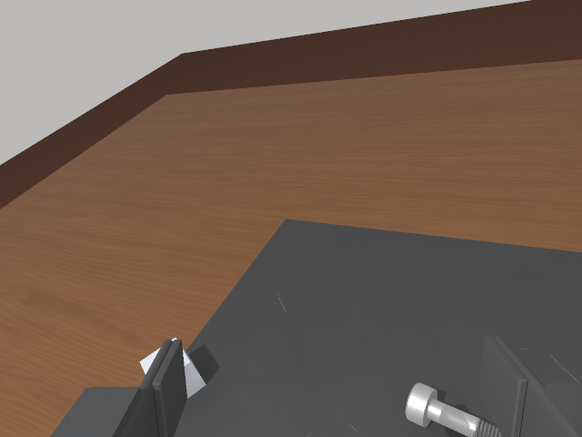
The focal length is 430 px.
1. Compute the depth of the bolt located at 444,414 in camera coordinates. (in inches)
13.0
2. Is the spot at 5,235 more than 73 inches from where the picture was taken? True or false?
False
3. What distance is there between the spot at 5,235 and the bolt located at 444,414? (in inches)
33.9
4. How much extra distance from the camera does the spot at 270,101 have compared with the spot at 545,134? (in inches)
16.3
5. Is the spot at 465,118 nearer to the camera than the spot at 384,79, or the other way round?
spot at 465,118
